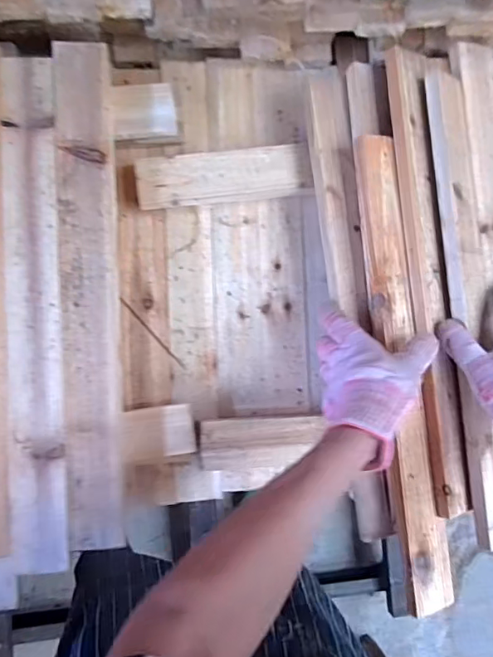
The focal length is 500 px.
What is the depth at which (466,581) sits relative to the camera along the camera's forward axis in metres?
1.289

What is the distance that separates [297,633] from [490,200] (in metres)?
0.532

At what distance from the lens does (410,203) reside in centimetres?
52.0

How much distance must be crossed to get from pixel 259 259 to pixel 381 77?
0.764 ft

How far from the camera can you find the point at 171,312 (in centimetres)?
56.8

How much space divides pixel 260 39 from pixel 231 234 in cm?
21.4

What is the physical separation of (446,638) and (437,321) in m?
1.141

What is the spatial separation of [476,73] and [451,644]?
133.0 centimetres

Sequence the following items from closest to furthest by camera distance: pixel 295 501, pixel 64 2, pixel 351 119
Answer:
pixel 295 501 < pixel 64 2 < pixel 351 119

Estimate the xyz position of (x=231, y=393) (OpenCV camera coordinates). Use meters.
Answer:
(-0.016, 0.074, 0.570)

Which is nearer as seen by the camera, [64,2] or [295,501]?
[295,501]

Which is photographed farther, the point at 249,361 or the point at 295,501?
the point at 249,361

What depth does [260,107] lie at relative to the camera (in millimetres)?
586

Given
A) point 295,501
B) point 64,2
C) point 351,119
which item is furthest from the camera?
point 351,119

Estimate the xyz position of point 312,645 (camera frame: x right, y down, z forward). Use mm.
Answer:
(72, 347, 550)

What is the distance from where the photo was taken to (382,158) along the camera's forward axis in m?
0.525

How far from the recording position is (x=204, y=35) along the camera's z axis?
22.02 inches

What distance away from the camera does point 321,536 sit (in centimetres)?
129.6

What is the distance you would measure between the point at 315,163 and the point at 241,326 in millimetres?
195

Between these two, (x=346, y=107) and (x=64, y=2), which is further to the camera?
(x=346, y=107)

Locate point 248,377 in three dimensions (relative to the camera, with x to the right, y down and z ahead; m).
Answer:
(0.002, 0.056, 0.573)

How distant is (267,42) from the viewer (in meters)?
0.554

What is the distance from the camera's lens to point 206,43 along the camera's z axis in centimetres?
56.7
